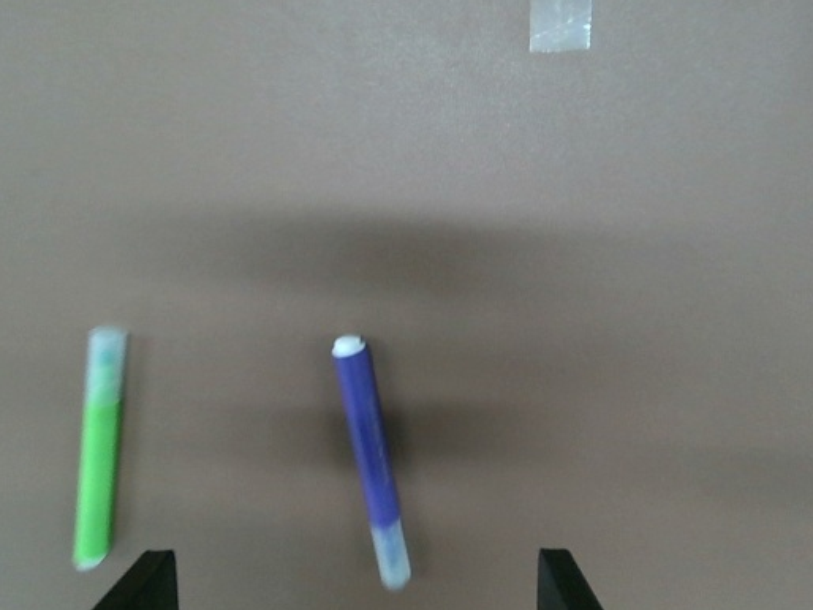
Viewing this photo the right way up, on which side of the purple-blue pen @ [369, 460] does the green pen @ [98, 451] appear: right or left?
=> Left.
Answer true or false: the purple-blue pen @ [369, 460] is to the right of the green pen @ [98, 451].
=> True.
